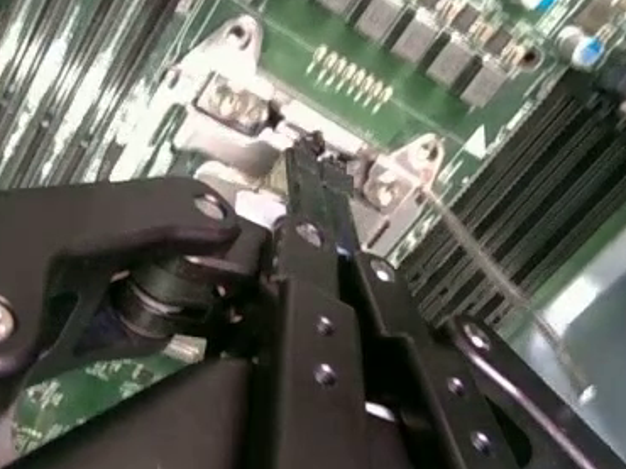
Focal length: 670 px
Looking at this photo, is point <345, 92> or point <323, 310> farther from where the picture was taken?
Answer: Point <345, 92>
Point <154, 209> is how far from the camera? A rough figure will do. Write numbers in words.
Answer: One hundred three millimetres
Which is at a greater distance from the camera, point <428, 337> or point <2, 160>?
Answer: Point <2, 160>
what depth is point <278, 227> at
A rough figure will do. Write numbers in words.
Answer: One hundred twenty-three millimetres
